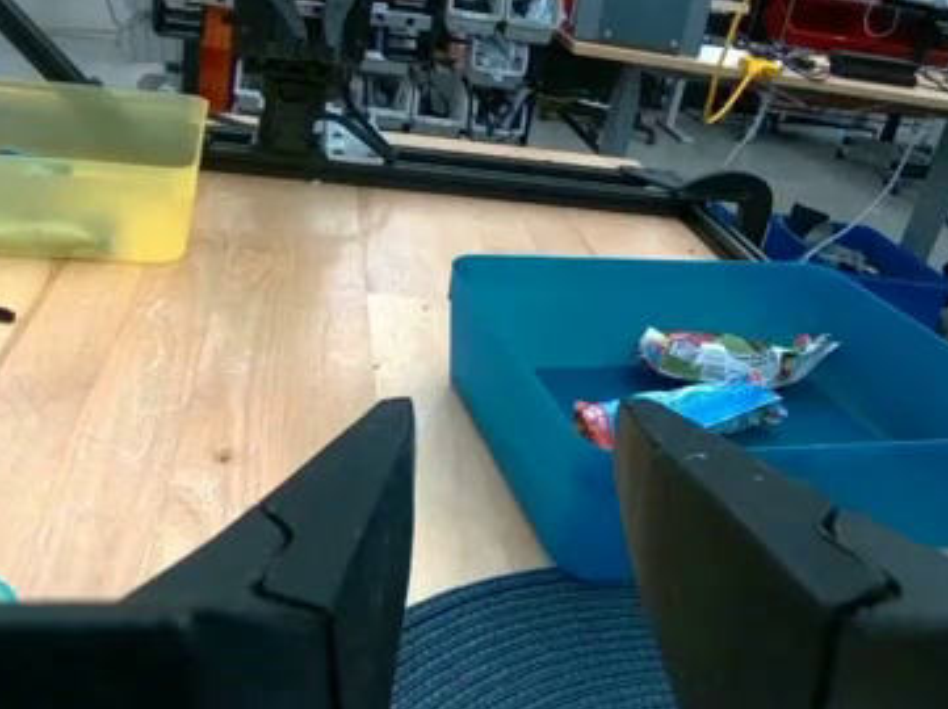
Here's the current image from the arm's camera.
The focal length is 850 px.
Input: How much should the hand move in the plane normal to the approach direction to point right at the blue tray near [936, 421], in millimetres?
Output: right by 253, down by 170
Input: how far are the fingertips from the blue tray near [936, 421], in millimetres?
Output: 427
